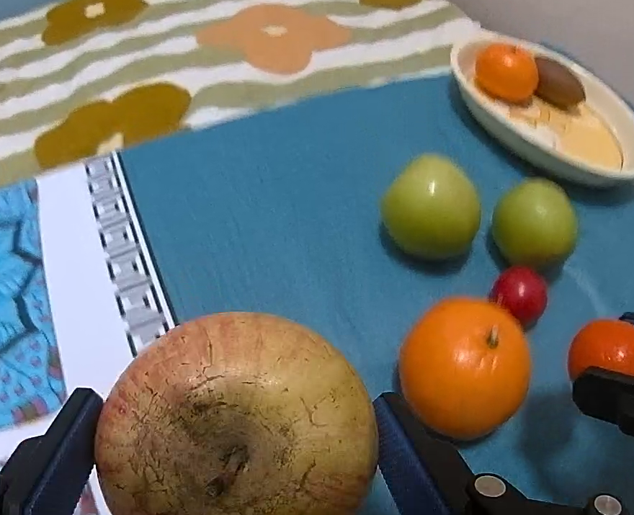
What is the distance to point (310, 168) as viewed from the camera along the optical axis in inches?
11.45

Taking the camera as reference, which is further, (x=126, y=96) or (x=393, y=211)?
(x=126, y=96)

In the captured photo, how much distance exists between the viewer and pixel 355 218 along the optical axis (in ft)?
0.874

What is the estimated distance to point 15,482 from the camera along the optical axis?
0.060 m

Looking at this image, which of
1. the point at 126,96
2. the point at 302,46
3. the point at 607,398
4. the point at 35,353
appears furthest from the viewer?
the point at 302,46

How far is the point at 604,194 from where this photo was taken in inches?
12.15

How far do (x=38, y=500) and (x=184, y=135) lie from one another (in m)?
0.287

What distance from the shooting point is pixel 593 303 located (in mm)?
243

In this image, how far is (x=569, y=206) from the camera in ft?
0.751

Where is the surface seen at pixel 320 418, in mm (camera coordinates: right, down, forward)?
(2, 34, 91)

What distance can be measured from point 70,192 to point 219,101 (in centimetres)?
42.3

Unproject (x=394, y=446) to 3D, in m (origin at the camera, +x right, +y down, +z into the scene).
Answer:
(0.020, 0.044, 0.098)

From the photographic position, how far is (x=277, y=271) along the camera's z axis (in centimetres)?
23.9

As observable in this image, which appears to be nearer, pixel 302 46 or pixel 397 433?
pixel 397 433

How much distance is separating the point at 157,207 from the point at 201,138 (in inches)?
2.87

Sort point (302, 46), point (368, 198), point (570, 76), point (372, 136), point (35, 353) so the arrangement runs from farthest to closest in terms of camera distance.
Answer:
point (302, 46) → point (570, 76) → point (372, 136) → point (368, 198) → point (35, 353)

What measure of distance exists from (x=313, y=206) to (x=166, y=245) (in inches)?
3.58

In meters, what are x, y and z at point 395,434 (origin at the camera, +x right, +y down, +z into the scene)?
(0.020, 0.041, 0.098)

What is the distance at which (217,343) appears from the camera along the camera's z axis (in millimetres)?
96

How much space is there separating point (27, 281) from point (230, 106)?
0.481 metres

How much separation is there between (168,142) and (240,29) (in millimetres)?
610

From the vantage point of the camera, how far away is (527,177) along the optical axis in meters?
0.306

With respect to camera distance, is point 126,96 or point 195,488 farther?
point 126,96
